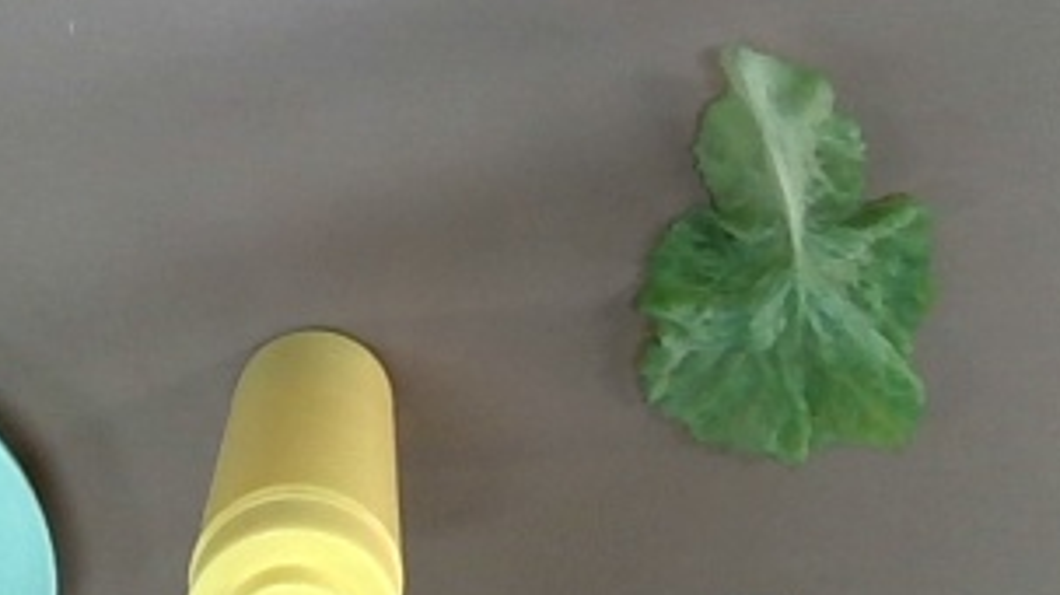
Can I get the width of the lettuce leaf? About 10.8 cm.
Please tell me the depth of the lettuce leaf as seen from the camera. About 51.7 cm.
